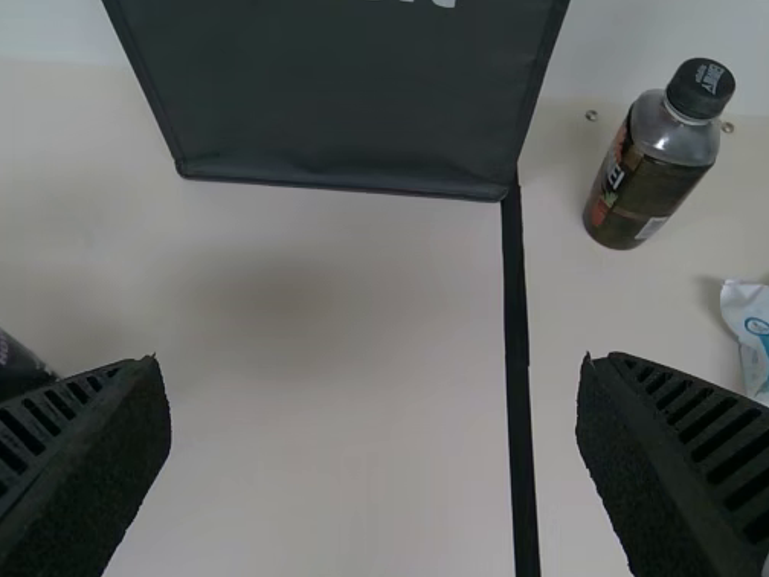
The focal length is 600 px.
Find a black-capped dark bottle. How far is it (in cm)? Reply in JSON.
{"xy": [664, 150], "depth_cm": 41.8}
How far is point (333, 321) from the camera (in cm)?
47.9
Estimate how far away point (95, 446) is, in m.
0.087
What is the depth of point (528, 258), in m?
0.517
